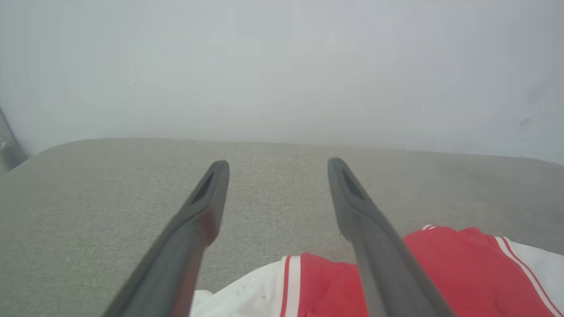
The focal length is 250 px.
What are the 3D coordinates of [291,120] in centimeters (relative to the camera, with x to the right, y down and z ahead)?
(2.4, -10.0, 63.8)

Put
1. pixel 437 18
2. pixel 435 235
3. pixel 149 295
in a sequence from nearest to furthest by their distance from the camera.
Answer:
pixel 149 295 < pixel 435 235 < pixel 437 18

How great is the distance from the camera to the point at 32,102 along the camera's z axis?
1.930ft

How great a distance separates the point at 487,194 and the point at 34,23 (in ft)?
3.011

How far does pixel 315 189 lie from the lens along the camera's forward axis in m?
0.354

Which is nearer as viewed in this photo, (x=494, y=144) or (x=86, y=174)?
(x=86, y=174)

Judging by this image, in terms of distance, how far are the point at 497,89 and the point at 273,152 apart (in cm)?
63.6

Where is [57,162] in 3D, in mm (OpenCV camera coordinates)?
(-348, 7, 386)

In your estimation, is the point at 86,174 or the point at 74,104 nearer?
the point at 86,174

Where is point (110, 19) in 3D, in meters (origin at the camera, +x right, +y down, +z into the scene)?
(-0.354, -0.288, 0.502)

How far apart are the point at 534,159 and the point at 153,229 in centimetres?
74.8

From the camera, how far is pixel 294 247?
10.64 inches

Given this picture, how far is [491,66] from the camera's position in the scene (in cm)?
58.6

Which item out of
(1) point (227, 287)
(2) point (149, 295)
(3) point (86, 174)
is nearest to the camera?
(2) point (149, 295)

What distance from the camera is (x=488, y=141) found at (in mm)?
704

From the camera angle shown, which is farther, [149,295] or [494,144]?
[494,144]

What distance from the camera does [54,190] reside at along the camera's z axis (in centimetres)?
32.8

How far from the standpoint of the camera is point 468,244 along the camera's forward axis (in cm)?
26.0

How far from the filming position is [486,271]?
0.241m

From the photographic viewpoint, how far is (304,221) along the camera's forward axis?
0.301 metres

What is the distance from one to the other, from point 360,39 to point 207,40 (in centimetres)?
33.7

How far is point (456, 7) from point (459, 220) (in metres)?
0.485

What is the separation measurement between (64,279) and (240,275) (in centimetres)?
16.0
